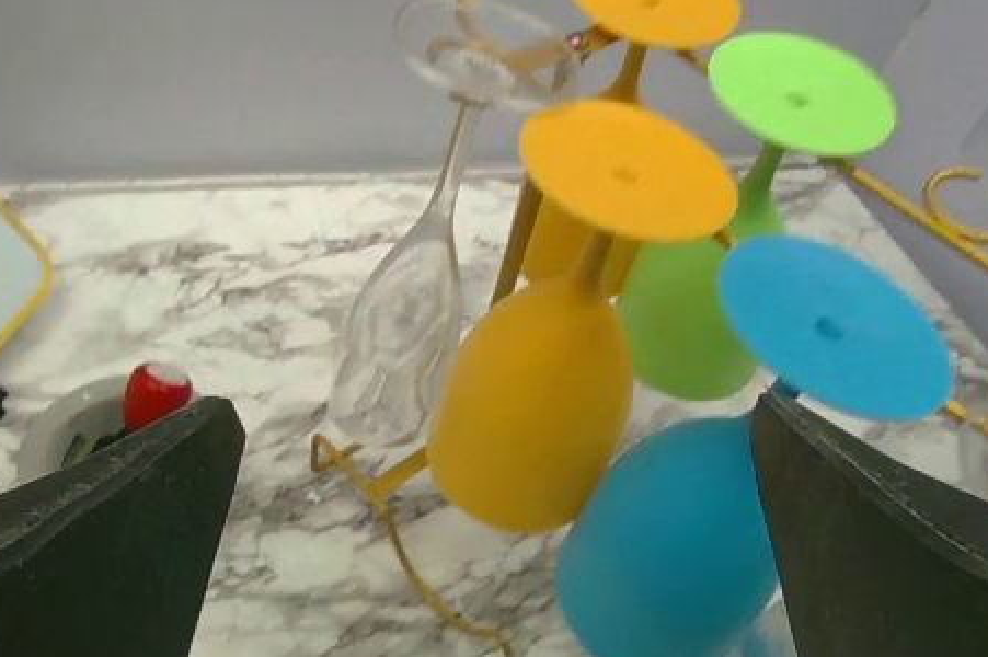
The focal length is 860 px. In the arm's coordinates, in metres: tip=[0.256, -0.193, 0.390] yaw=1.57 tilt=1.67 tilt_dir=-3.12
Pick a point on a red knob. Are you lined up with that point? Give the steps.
Red knob: pixel (161, 388)
Going straight down, the gripper lands: below the picture
Error right in the picture: about -0.136 m
Error up in the picture: about 0.222 m
Picture right, in the arm's axes = (cos(yaw), sin(yaw)) = (cos(1.57), sin(1.57)) = (0.001, 1.000)
Picture up, in the arm's axes = (-sin(yaw), cos(yaw)) = (-1.000, 0.001)
Move = error right * picture right + error up * picture up = -0.136 * (0.001, 1.000) + 0.222 * (-1.000, 0.001) = (-0.222, -0.136) m
Target = tip + move = (0.256, -0.193) + (-0.222, -0.136) = (0.034, -0.329) m
Length of the move = sqrt((-0.222)^2 + (-0.136)^2) = 0.260 m
Lined up (within 0.02 m)? 0.260 >= 0.02, so no
